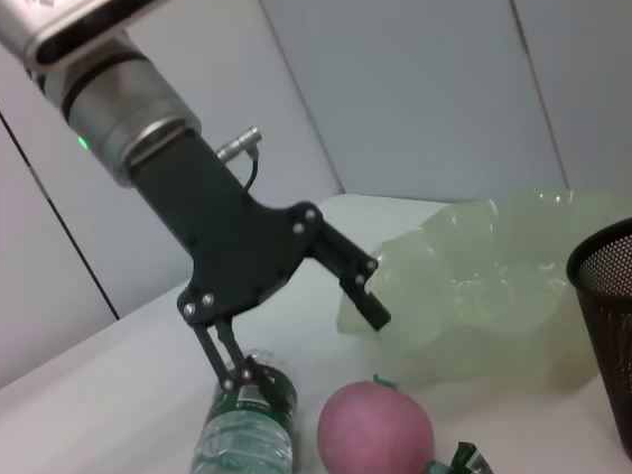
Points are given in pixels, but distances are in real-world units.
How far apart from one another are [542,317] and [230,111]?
21.83 inches

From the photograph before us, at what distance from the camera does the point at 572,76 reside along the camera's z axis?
542mm

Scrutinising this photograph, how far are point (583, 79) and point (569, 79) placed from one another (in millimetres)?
13

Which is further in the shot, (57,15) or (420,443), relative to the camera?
(420,443)

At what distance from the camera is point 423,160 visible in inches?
30.57

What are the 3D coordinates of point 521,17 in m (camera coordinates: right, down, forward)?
(0.167, -0.178, 0.554)

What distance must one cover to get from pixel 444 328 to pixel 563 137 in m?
0.205

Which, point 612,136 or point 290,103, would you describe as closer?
point 612,136

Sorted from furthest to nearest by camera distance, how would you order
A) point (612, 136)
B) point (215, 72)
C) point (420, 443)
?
1. point (215, 72)
2. point (612, 136)
3. point (420, 443)

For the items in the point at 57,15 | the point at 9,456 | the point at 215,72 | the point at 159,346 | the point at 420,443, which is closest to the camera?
the point at 57,15

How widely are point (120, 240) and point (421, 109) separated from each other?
42.6 cm

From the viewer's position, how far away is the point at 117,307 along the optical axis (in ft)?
2.960

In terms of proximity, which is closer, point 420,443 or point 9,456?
point 420,443

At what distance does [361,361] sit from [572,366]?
16.3 centimetres

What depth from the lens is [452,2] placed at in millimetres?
608

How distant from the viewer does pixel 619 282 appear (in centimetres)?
34.5

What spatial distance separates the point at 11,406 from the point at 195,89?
1.432ft

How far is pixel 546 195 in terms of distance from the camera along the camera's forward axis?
0.544 meters

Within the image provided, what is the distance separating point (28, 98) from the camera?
0.814 meters

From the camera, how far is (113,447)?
564mm

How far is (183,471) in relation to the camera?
1.617ft

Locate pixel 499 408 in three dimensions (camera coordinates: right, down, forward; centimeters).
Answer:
(11.2, 10.5, 41.7)

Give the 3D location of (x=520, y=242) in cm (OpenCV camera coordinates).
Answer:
(16.5, 0.5, 55.1)
